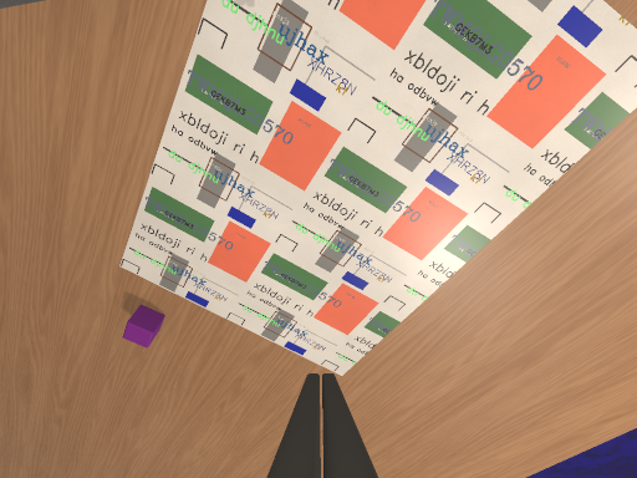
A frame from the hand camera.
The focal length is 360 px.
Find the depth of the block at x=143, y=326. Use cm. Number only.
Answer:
29.1
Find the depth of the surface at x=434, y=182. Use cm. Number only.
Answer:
21.4
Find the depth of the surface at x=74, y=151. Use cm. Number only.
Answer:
23.4
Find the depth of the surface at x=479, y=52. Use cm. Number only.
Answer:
17.5
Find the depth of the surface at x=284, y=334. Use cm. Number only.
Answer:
30.3
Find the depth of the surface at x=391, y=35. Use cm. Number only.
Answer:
17.6
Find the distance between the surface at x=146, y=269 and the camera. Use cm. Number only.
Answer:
28.3
